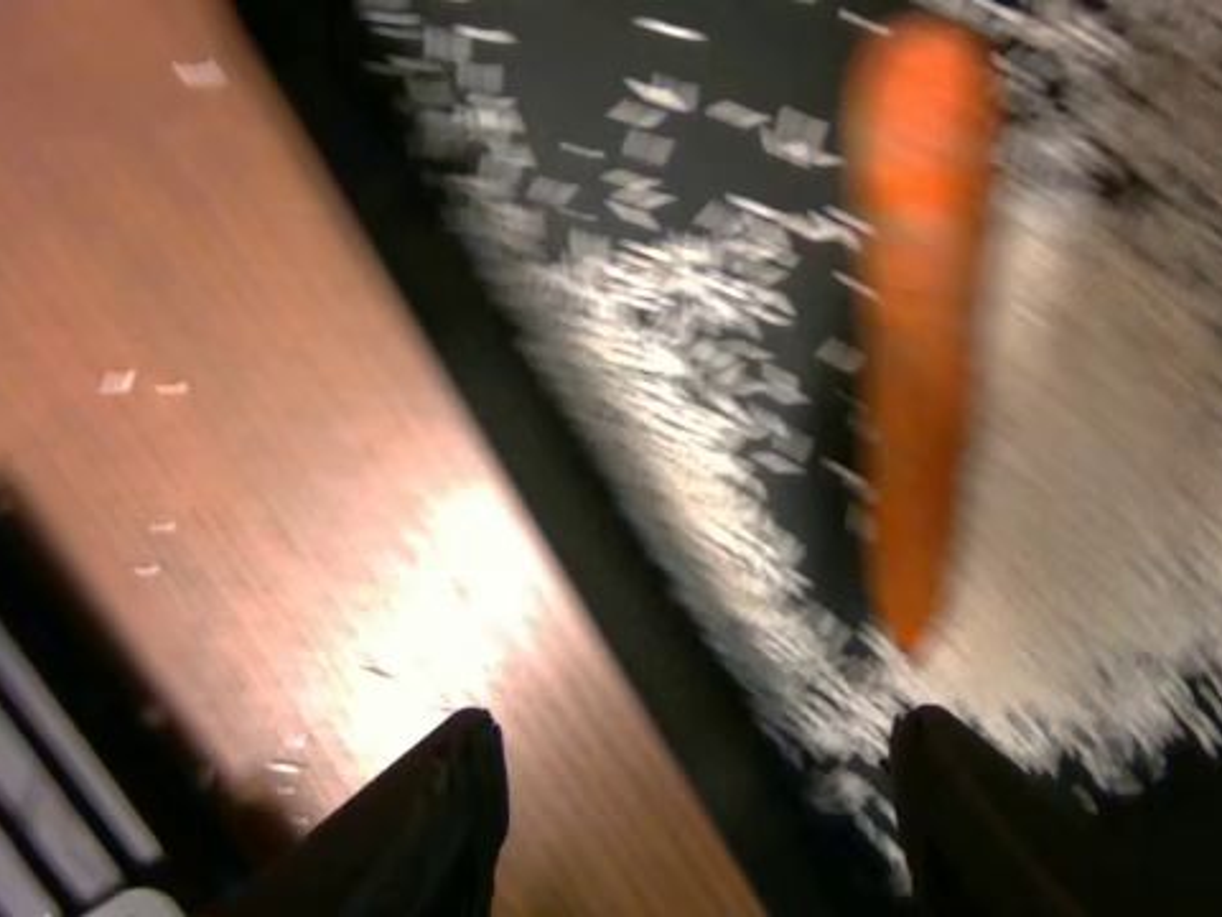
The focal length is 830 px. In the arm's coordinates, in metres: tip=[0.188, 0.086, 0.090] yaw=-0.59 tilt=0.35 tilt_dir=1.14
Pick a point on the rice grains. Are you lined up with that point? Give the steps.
Rice grains: pixel (1144, 436)
Spot straight below the gripper: (711, 554)
Offset right in the picture ≈ 0.095 m
Offset up in the picture ≈ 0.030 m
Picture right, in the arm's axes = (cos(yaw), sin(yaw)) = (cos(-0.59), sin(-0.59)) = (0.831, -0.556)
Picture up, in the arm's axes = (-sin(yaw), cos(yaw)) = (0.556, 0.831)
Move = offset right × picture right + offset up × picture up = 0.095 × (0.831, -0.556) + 0.030 × (0.556, 0.831) = (0.096, -0.028) m
Goal = tip + move = (0.188, 0.086) + (0.096, -0.028) = (0.284, 0.058) m
Length of the move = √(0.096² + (-0.028)²) = 0.100 m
Lined up (within 0.02 m)? 0.100 ≥ 0.02, so no
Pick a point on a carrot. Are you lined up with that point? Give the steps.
Carrot: pixel (927, 304)
Spot straight below the gripper: (711, 554)
Offset right in the picture ≈ 0.047 m
Offset up in the picture ≈ 0.058 m
Picture right, in the arm's axes = (cos(yaw), sin(yaw)) = (cos(-0.59), sin(-0.59)) = (0.831, -0.556)
Picture up, in the arm's axes = (-sin(yaw), cos(yaw)) = (0.556, 0.831)
Move = offset right × picture right + offset up × picture up = 0.047 × (0.831, -0.556) + 0.058 × (0.556, 0.831) = (0.071, 0.022) m
Goal = tip + move = (0.188, 0.086) + (0.071, 0.022) = (0.259, 0.108) m
Length of the move = √(0.071² + 0.022²) = 0.074 m
Lined up (within 0.02 m)? 0.074 ≥ 0.02, so no
